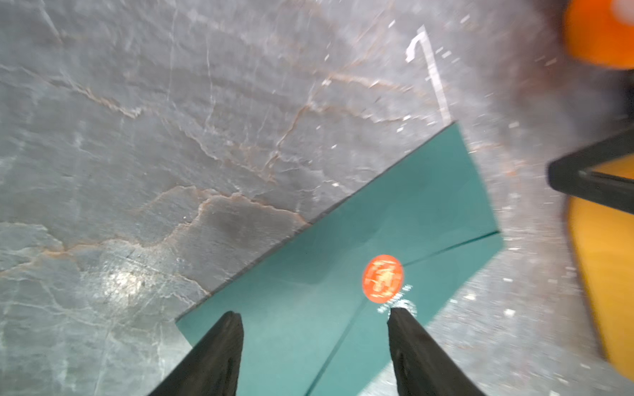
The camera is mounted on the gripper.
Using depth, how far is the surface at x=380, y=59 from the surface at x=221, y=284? 16.5 centimeters
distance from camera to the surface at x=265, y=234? 13.7 centimeters
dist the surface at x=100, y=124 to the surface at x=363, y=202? 14.4 centimeters
